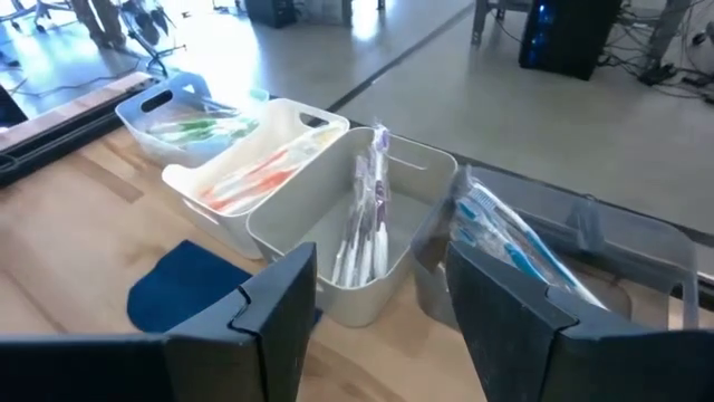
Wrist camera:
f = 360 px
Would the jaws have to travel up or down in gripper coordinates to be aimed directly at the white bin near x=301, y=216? It's down in the gripper's frame.
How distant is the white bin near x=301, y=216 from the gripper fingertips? 30.2 centimetres away.
